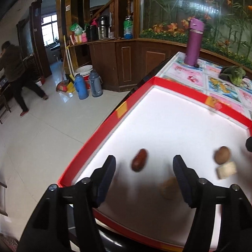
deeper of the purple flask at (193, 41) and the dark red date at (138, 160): the purple flask
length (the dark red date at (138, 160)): 3 cm
